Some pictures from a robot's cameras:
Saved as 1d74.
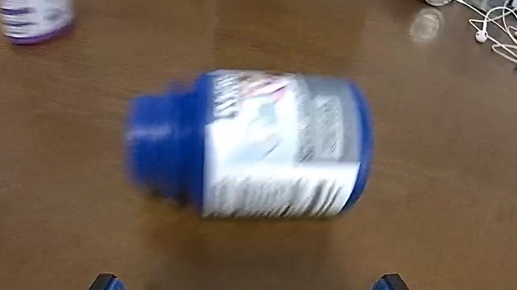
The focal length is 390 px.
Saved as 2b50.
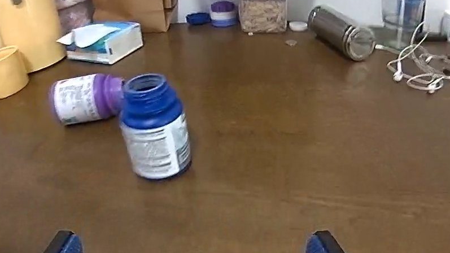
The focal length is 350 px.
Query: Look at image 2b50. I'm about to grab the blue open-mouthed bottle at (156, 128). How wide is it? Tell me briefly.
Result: Something like 6.3 centimeters.
